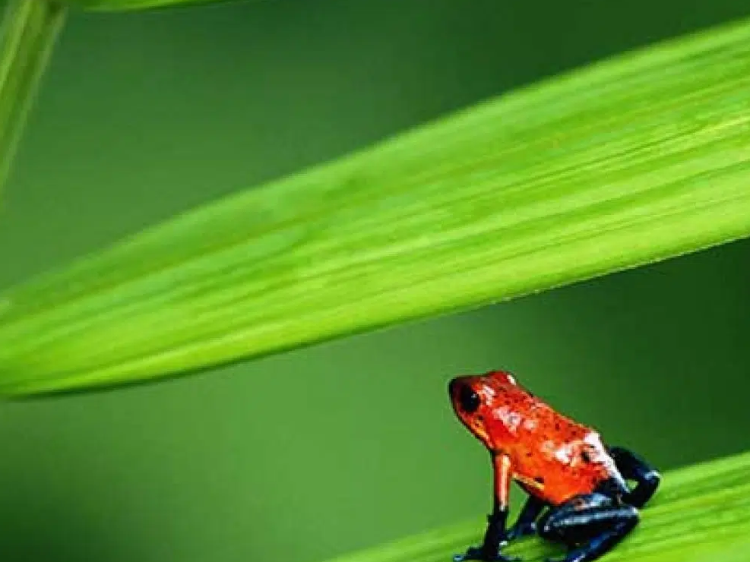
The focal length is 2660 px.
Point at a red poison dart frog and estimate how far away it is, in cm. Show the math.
Position in the image: (549, 475)
Endpoints: (459, 377), (615, 544)
Apparent size = √((615 − 459)² + (544 − 377)²) = 229 px
Actual size ≈ 2.0 cm
Distance from the camera = focal length × actual size / apparent size = 2660 × 2.0 / 229 = 23.2 cm
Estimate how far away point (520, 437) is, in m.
0.24
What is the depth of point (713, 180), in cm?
20.5
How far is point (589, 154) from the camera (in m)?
0.21
